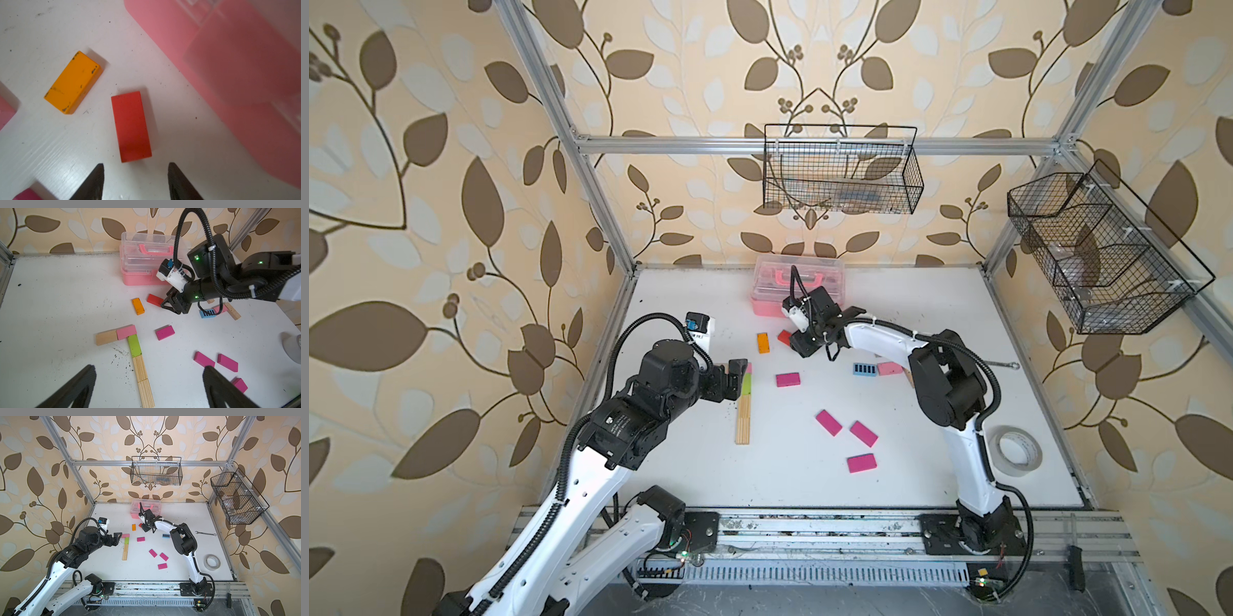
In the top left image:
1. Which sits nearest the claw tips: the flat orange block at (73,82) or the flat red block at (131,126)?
flat red block
